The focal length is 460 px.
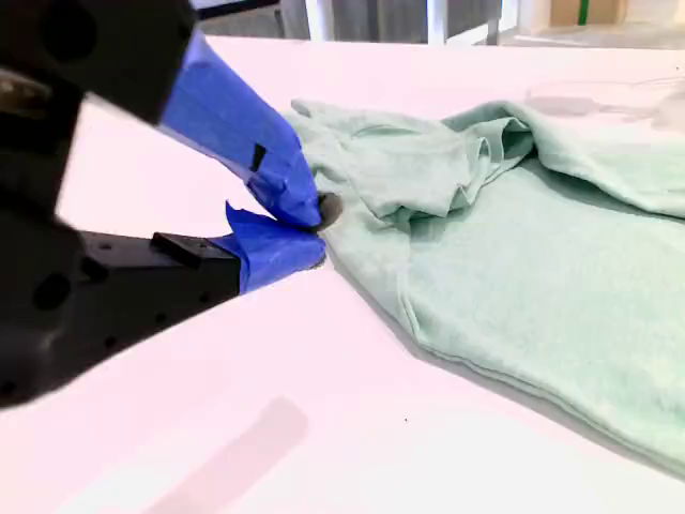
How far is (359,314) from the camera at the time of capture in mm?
186

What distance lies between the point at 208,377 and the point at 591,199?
0.21m

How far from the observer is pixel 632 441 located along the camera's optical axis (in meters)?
0.13

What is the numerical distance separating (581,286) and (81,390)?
7.49 inches

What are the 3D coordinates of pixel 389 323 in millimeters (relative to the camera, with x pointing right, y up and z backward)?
(9, -33, -179)

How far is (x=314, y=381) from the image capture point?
0.16m

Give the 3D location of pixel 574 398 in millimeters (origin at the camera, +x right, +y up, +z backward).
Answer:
(62, -50, -141)

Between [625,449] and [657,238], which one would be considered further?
[657,238]

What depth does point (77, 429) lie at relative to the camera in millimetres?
147

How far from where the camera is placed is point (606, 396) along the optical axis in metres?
0.14

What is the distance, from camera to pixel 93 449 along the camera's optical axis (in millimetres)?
140

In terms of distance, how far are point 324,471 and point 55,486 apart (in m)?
0.07

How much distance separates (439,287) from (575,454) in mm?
84

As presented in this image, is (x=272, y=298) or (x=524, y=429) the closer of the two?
(x=524, y=429)

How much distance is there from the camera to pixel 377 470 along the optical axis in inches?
4.97

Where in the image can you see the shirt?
[535, 257]

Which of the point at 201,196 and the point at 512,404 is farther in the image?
the point at 201,196

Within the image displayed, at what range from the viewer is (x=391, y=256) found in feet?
0.71
